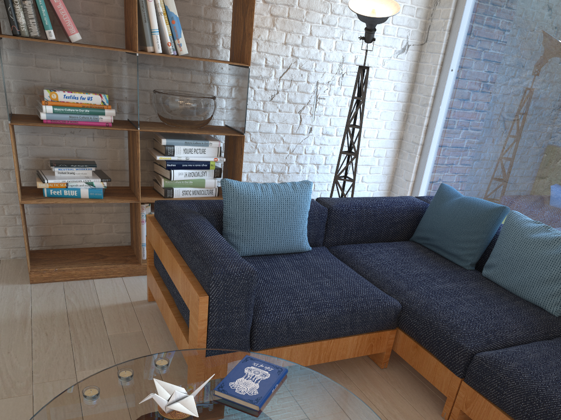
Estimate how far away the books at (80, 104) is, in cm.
273.9
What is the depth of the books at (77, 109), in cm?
273.7
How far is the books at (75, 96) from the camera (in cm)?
272.4
